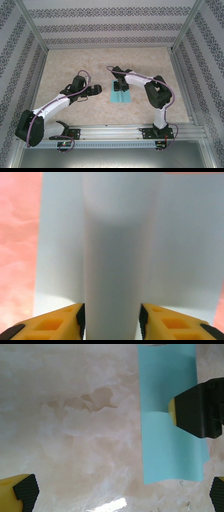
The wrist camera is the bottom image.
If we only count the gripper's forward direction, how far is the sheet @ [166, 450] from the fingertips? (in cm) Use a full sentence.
Projected onto the approach axis, the distance from the fingertips to the sheet @ [166, 450] comes to 14.3 centimetres.
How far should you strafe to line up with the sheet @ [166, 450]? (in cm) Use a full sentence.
Measured left/right from the fingertips, the sheet @ [166, 450] sits 6.1 centimetres right.
